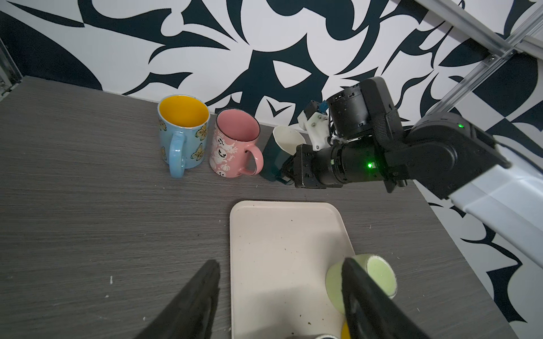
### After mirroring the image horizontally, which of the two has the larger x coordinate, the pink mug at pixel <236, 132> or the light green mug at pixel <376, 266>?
the pink mug

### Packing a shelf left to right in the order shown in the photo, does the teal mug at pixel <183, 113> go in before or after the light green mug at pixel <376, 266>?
before

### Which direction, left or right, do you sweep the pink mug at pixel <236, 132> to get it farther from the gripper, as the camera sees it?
left

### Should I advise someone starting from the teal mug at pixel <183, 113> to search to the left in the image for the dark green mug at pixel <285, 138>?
no

